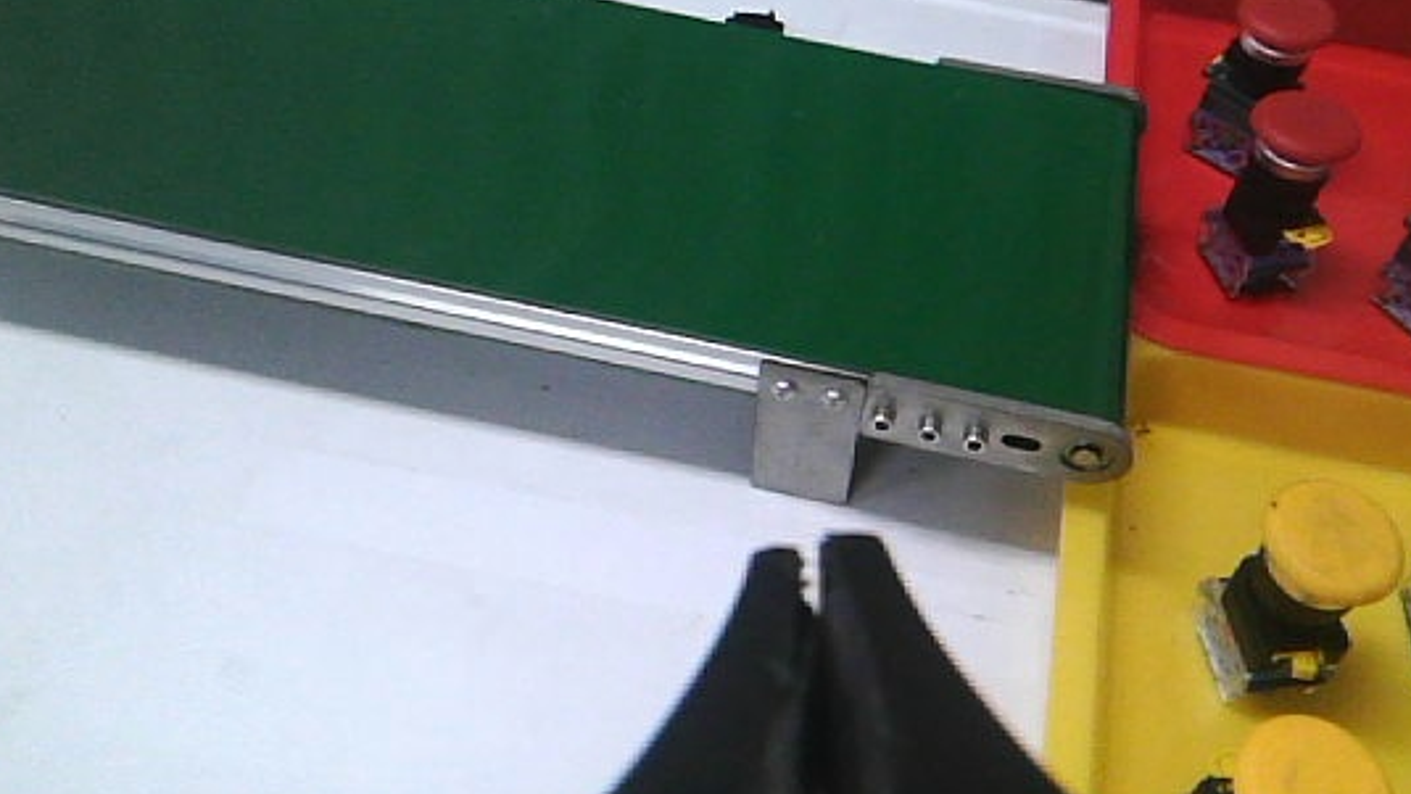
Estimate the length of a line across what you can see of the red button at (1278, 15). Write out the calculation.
True size: about 3.6 cm
Opposite edges: (1241, 3), (1333, 34)
Size in the image = sqrt((1333 - 1241)^2 + (34 - 3)^2) = 97 px
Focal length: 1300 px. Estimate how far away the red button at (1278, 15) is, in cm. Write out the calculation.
Distance = focal length * true size / size in the image = 1300 * 3.6 / 97 = 48.2 cm
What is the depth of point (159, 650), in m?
0.390
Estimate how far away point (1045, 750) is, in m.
0.367
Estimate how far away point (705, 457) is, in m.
0.448
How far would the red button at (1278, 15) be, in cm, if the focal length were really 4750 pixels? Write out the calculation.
Distance = focal length * true size / size in the image = 4750 * 3.6 / 97 = 176.3 cm
